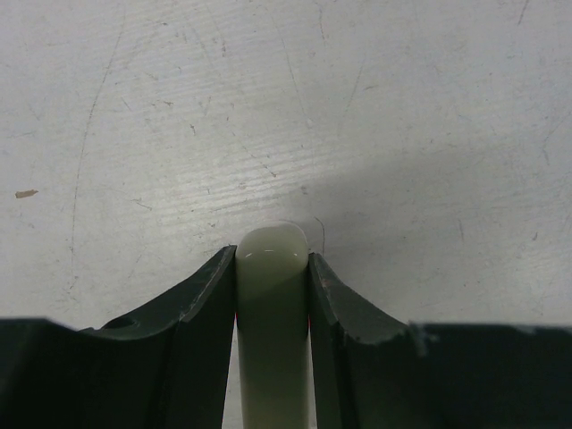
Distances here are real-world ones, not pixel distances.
spatial distance point 100,277 to point 509,256:
20.8 cm.
dist point 70,290 to point 202,360:
13.3 cm.
sensor-to-point 334,184 distance:
17.4 cm.
